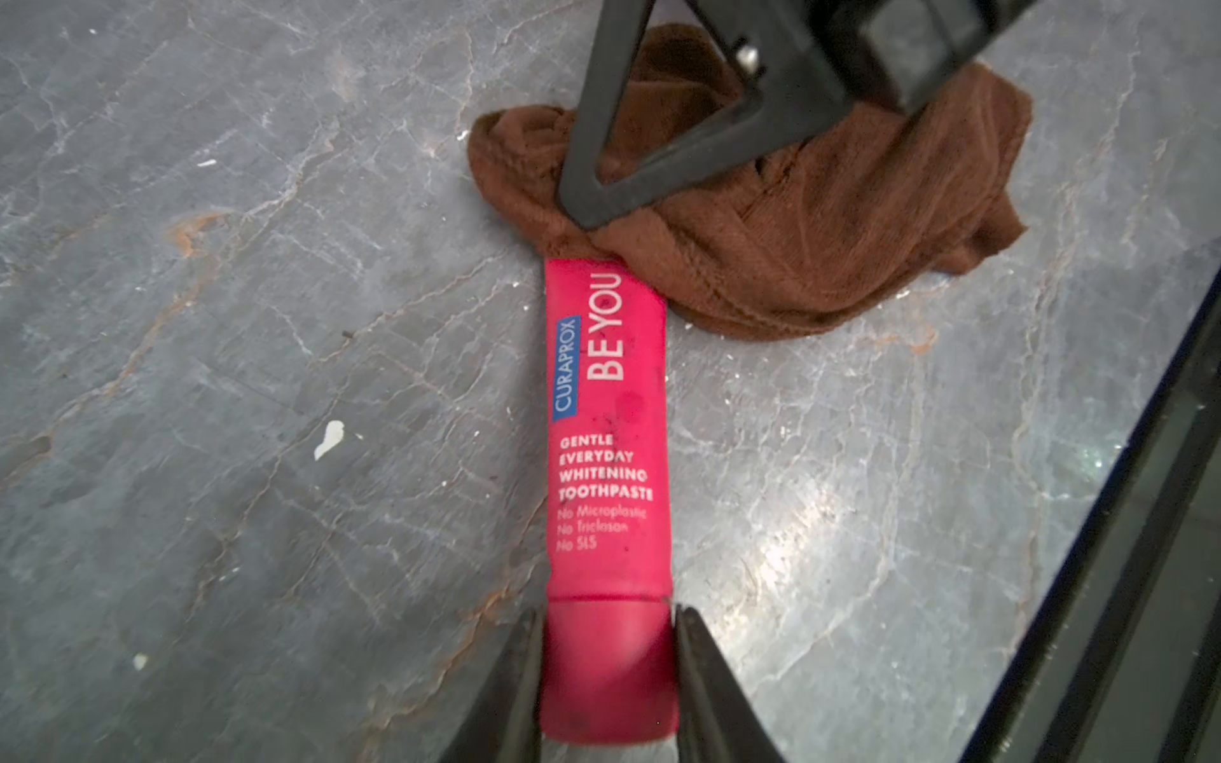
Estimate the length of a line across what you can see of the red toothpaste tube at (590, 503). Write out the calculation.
True size ≈ 2.8 cm
Opposite edges: (548, 503), (669, 503)
Apparent size = 669 − 548 = 121 px
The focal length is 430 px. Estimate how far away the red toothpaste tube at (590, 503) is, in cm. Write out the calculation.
Distance from the camera = focal length × true size ÷ apparent size = 430 × 2.8 ÷ 121 = 10.0 cm
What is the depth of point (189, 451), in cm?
12.2
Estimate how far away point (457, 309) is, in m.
0.143
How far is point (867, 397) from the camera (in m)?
0.151
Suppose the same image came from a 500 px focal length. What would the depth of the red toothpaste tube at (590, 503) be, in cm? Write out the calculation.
Distance from the camera = focal length × true size ÷ apparent size = 500 × 2.8 ÷ 121 = 11.6 cm
